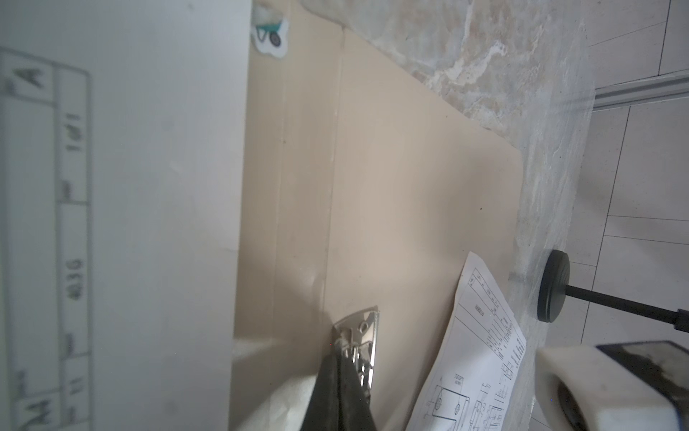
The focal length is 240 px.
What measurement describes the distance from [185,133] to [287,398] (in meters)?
0.09

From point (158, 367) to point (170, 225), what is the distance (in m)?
0.04

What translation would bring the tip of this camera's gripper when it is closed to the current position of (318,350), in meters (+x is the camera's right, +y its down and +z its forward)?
(-0.005, -0.004, 0.004)

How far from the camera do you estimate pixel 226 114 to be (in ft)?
0.22

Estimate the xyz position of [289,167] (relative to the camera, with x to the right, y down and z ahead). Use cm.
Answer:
(-1.5, -1.9, 8.0)

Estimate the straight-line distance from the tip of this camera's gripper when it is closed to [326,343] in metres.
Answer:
0.009

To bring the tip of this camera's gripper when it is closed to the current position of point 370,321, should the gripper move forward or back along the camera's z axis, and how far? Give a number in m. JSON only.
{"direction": "forward", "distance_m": 0.021}

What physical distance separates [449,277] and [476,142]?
0.291 ft

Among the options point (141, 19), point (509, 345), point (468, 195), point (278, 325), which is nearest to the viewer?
point (141, 19)

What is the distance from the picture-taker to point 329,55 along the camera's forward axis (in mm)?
85

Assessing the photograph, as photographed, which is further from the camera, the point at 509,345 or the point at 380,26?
the point at 509,345

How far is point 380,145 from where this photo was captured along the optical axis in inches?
4.15

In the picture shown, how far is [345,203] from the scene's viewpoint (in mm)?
96

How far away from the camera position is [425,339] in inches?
5.96

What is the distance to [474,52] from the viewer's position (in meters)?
0.15

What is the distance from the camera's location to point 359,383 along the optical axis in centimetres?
7.5

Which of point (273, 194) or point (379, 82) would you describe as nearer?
point (273, 194)

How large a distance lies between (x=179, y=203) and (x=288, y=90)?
0.150 feet

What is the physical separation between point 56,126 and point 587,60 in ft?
1.90

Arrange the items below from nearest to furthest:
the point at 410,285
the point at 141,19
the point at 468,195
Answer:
1. the point at 141,19
2. the point at 410,285
3. the point at 468,195

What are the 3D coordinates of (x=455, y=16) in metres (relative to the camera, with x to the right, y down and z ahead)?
(0.067, -0.109, 0.132)

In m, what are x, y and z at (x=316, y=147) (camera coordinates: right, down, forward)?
(-0.006, -0.027, 0.086)

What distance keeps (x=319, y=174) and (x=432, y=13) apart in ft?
0.34

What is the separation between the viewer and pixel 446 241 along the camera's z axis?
6.02 inches

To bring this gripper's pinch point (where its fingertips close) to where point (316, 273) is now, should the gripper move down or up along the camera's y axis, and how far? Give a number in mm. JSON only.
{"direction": "up", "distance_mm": 35}

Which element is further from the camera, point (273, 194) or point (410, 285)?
point (410, 285)

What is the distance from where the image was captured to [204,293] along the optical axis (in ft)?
0.23
